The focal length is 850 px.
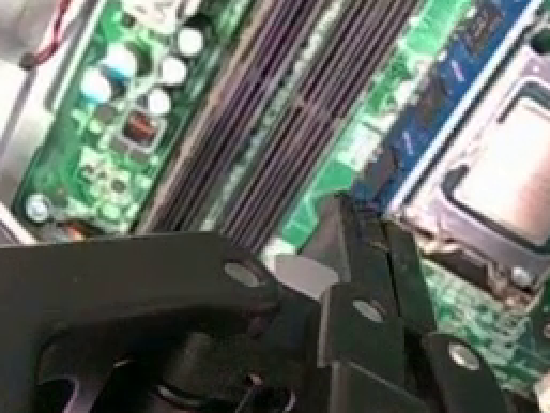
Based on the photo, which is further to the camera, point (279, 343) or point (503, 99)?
point (503, 99)

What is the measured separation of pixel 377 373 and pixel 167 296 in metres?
0.03

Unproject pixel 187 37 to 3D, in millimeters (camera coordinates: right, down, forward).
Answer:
(-21, -40, 212)

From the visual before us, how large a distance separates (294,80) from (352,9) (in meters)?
0.02

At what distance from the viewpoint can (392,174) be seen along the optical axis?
232mm

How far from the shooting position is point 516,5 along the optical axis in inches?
8.38

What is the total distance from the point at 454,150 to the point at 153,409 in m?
0.14

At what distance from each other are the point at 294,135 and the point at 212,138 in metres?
0.02

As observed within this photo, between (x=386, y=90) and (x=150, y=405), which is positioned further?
(x=386, y=90)

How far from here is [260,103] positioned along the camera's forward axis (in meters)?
0.22

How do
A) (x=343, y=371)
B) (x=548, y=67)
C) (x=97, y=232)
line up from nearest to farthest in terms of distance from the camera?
1. (x=343, y=371)
2. (x=548, y=67)
3. (x=97, y=232)

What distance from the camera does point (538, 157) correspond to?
0.732 feet

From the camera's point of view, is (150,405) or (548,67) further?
(548,67)

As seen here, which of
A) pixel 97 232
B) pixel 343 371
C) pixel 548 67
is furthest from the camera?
pixel 97 232

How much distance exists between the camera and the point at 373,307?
0.13 meters

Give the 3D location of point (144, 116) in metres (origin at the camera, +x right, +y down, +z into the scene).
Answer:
(-0.034, -0.023, 0.225)

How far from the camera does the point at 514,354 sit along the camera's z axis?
25.5 cm

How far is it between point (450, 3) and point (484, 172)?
0.04 m

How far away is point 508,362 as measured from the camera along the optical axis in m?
0.26

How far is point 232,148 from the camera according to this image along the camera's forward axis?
0.23 m

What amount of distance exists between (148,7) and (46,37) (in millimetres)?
52

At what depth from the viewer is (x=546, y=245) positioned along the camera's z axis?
233 millimetres

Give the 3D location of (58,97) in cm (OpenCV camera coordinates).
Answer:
(-6.0, -3.0, 24.3)
